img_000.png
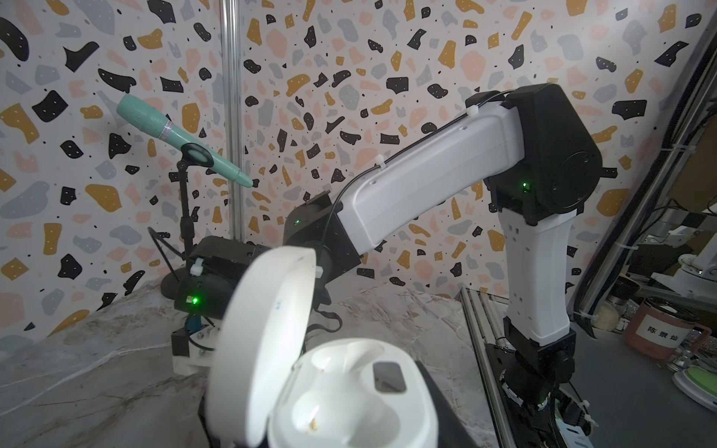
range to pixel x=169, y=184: 58.4cm
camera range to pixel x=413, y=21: 61.1cm
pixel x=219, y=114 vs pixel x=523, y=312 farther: Pixel x=219, y=114
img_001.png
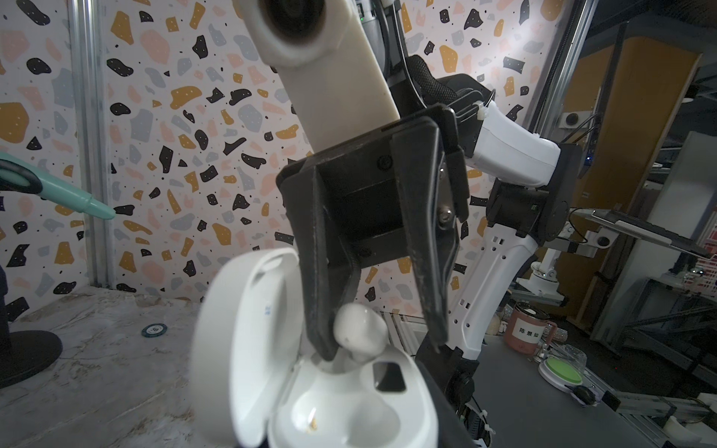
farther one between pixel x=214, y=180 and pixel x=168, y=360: Pixel x=214, y=180
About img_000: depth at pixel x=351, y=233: 22.7cm
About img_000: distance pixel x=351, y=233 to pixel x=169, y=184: 57.2cm
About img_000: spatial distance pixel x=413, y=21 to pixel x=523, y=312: 62.2cm
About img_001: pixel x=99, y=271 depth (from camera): 61.3cm
